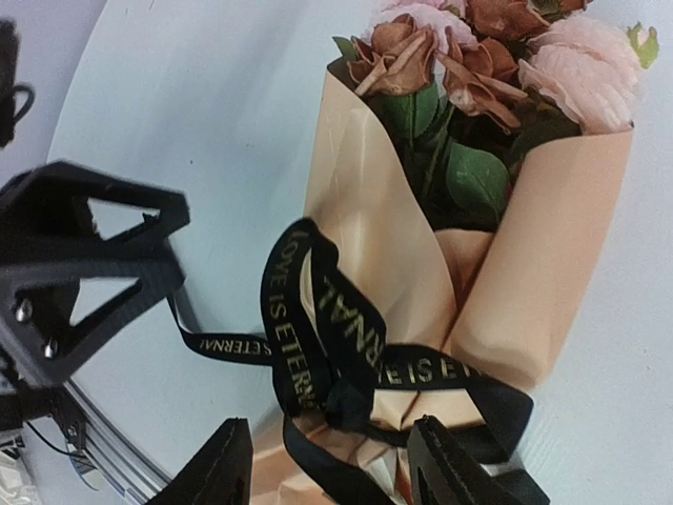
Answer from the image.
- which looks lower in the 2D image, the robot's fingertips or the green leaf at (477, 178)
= The robot's fingertips
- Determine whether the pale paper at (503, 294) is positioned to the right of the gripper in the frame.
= Yes
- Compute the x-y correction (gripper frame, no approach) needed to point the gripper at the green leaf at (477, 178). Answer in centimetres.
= right: 7.3, up: 4.6
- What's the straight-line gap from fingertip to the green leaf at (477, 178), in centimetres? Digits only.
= 13.7
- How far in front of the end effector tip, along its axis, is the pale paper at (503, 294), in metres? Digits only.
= 0.064
